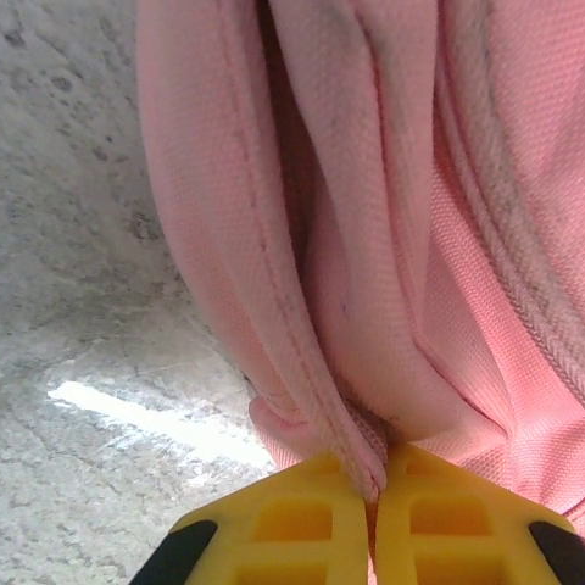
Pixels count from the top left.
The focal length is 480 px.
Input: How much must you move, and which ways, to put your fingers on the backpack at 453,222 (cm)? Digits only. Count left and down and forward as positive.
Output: -2, -4, +2
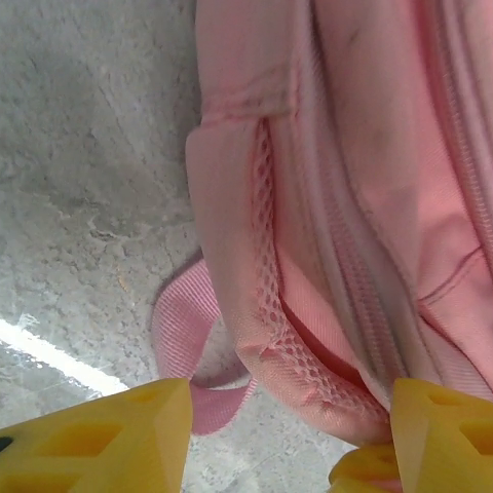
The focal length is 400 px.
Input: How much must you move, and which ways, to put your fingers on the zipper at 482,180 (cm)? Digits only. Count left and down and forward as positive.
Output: -5, -4, +3
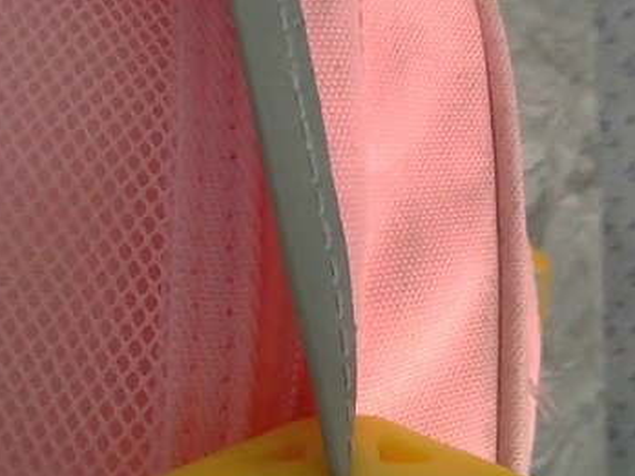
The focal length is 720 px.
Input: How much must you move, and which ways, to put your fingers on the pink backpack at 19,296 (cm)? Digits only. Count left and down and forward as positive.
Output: +4, -2, +1
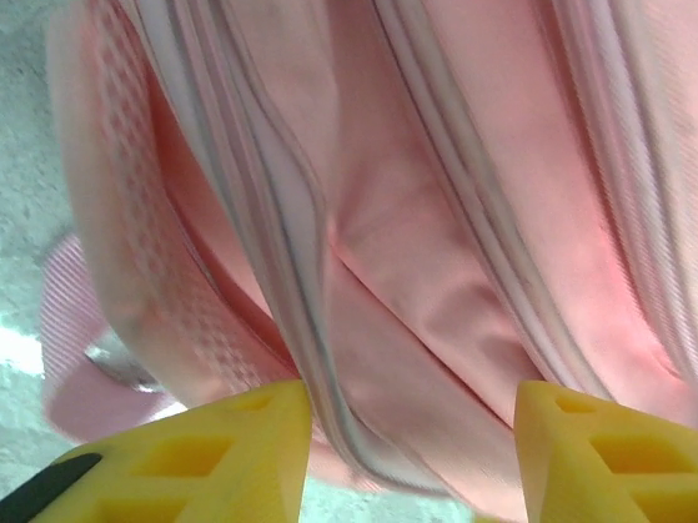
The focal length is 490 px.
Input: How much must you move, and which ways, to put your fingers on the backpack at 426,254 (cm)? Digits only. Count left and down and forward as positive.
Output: +0, -1, +3
